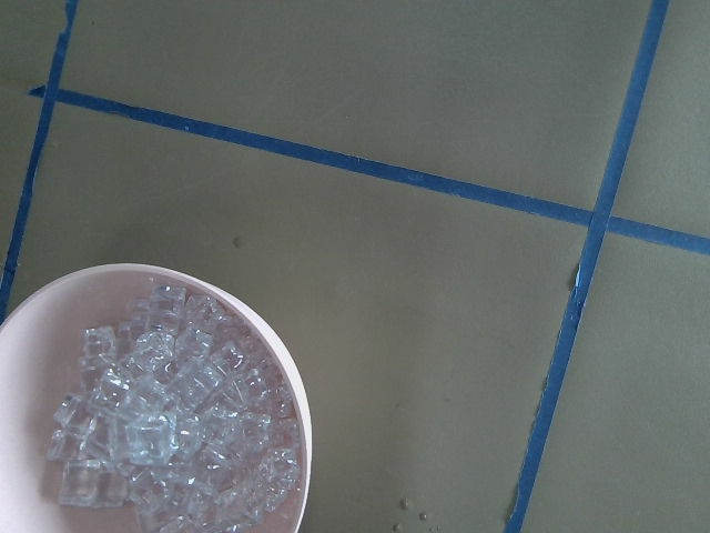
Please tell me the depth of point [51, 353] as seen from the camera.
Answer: 12.9 in.
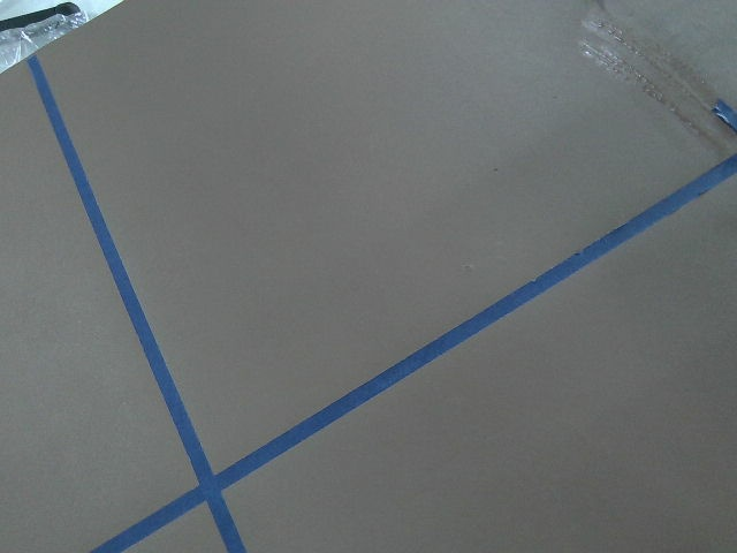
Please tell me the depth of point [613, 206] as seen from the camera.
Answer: 13.5 in.
